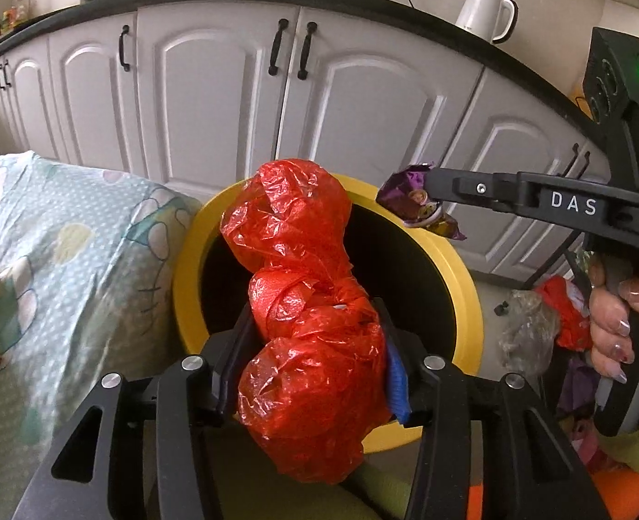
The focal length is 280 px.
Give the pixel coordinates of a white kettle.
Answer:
(486, 14)

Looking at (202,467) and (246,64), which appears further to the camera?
(246,64)

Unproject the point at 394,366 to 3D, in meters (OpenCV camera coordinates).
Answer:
(0.024, 0.033, 0.083)

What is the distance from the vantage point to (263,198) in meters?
0.126

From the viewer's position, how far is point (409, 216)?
17.1 centimetres

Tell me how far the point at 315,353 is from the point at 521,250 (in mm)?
1017

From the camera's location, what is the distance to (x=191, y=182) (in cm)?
75.1

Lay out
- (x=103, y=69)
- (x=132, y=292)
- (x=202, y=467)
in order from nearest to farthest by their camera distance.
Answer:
(x=202, y=467)
(x=132, y=292)
(x=103, y=69)

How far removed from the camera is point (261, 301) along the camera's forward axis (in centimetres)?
10.6

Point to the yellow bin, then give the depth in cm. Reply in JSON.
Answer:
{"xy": [463, 281], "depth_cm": 26.5}

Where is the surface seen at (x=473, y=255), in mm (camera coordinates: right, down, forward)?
(525, -8, 862)

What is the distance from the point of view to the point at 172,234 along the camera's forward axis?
176mm

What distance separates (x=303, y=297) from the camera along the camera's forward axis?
103 millimetres

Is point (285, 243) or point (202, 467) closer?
point (202, 467)

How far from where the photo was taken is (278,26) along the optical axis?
1.361 ft

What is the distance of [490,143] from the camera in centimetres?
55.3

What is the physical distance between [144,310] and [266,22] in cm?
57.2

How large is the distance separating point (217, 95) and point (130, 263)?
566 millimetres

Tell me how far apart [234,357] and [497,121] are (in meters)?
0.705
